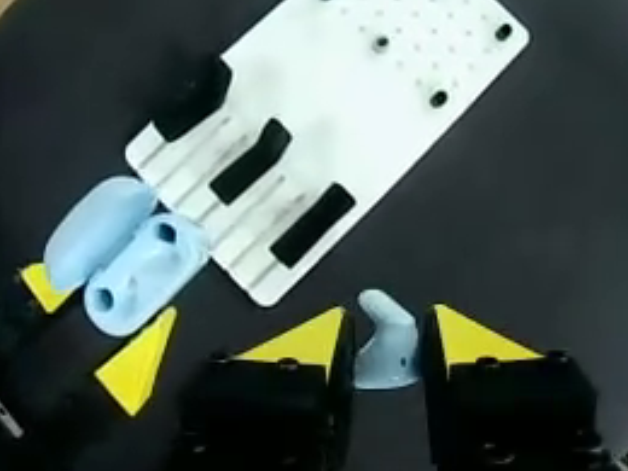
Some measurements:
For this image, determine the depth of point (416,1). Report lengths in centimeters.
36.1 centimeters
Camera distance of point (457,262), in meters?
0.374 meters
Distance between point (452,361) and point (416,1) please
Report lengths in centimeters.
34.3 centimeters
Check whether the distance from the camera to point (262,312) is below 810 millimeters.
yes
